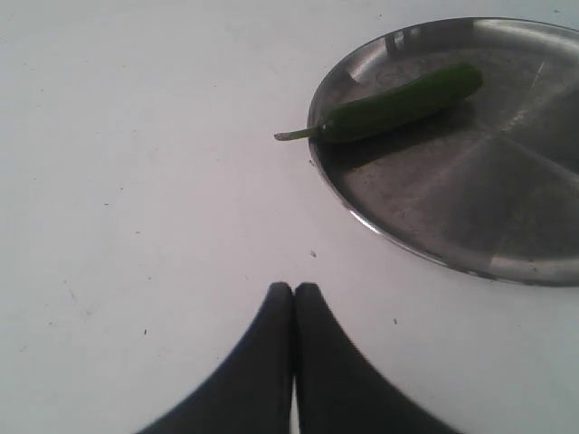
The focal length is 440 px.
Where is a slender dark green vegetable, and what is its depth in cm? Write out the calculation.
Location: (398, 103)
Opposite edges: (307, 138), (481, 75)
Apparent size = √((481 − 307)² + (138 − 75)²) = 185 px
True size ≈ 12.5 cm
Depth = focal length × true size / apparent size = 440 × 12.5 / 185 = 29.7 cm
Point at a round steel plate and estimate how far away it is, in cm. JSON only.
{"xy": [362, 218], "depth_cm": 25.9}
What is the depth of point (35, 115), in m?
0.370
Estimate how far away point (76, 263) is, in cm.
26.0
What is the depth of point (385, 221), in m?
0.257
